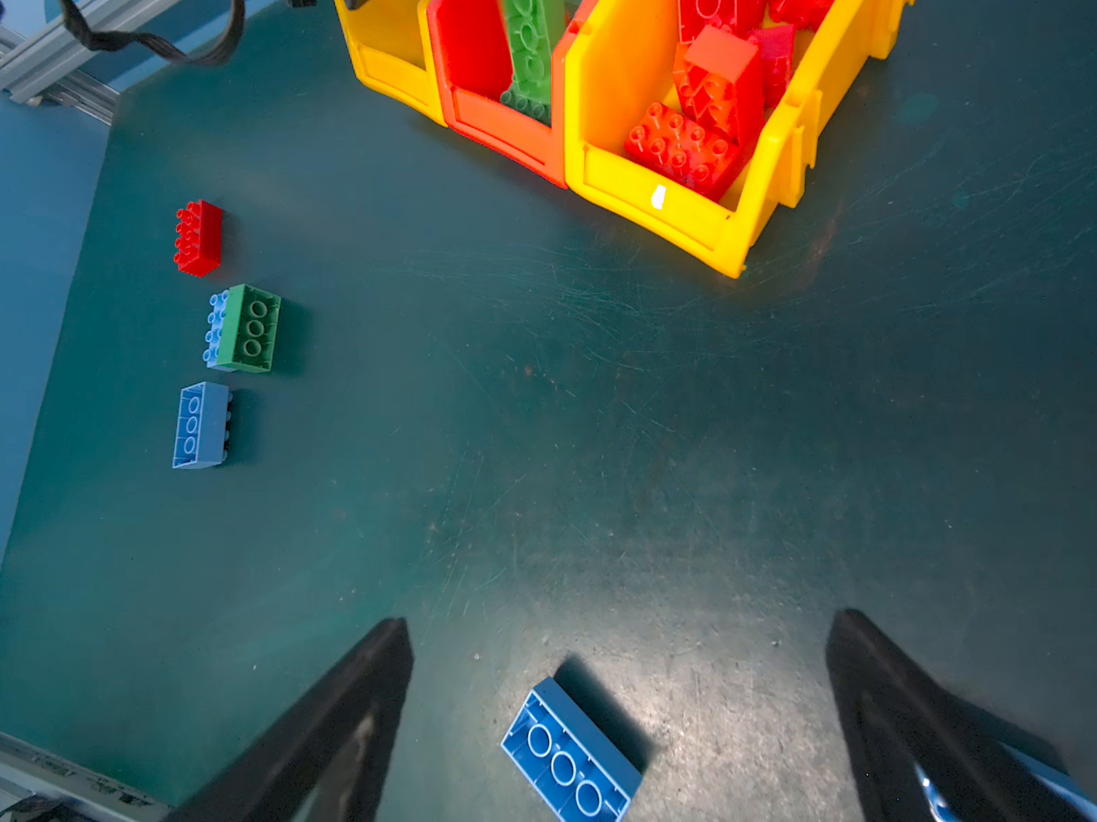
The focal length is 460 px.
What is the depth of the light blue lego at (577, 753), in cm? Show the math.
True span: about 4.0 cm
Edges: (537, 790), (601, 732)
Span in the image = sqrt((601 - 537)^2 + (790 - 732)^2) = 86 px
Depth = focal length * true span / span in the image = 460 * 4.0 / 86 = 21.4 cm
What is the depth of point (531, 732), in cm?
23.2
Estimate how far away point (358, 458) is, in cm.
33.9
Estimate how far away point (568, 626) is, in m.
0.259
